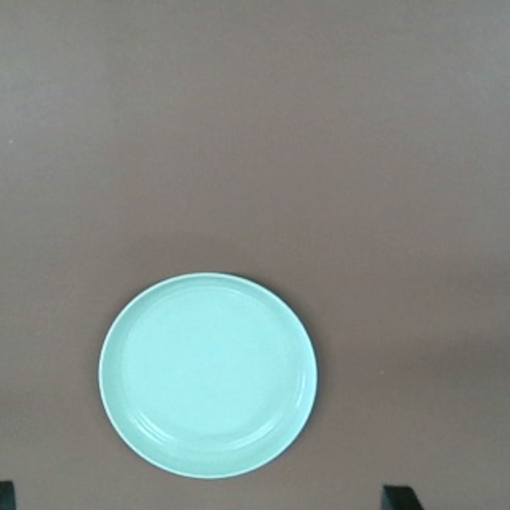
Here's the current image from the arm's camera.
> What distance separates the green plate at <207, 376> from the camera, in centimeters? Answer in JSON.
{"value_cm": 58.5}
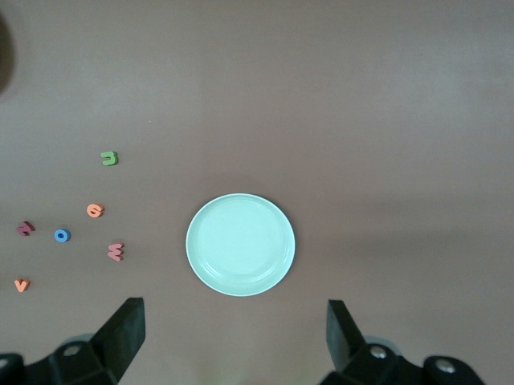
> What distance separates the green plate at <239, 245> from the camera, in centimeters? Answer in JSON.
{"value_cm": 58.4}
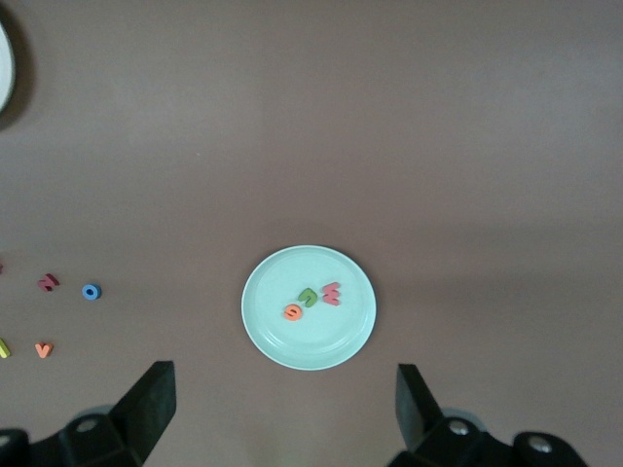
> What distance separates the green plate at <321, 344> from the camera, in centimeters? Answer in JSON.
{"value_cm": 58.6}
